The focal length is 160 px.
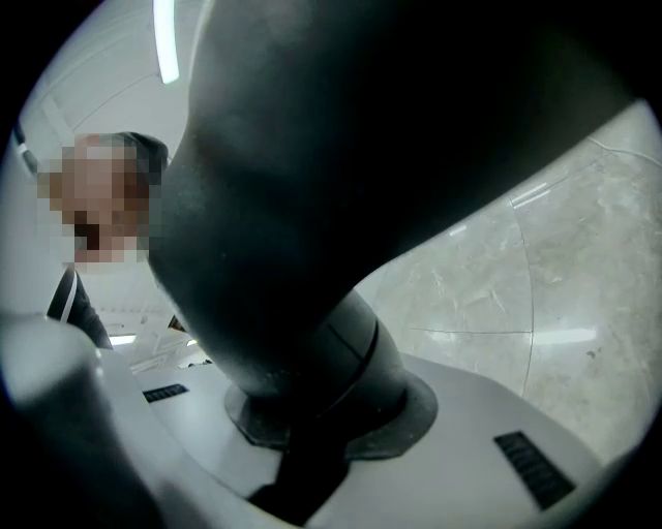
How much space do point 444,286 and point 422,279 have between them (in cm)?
12.7

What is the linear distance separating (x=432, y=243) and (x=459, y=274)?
0.865 feet

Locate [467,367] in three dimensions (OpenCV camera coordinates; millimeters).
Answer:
(320, 248, 272)

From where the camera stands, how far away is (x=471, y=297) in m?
0.37

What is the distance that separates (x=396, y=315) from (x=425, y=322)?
0.16 meters

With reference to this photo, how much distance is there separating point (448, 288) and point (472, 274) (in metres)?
0.09

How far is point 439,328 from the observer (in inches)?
16.49

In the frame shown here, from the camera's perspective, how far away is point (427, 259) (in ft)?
2.13

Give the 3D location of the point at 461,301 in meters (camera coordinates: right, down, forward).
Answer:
(0.386, 0.108, 0.396)

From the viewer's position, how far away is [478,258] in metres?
0.41

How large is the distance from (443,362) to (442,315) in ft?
0.49

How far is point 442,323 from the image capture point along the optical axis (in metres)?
0.42

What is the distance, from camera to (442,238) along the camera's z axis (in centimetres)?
63.4

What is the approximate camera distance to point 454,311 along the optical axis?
0.40m

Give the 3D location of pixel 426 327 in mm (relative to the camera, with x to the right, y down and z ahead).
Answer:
(306, 206, 463)

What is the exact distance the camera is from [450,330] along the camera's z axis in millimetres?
379

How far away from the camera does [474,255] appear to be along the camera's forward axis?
0.43m
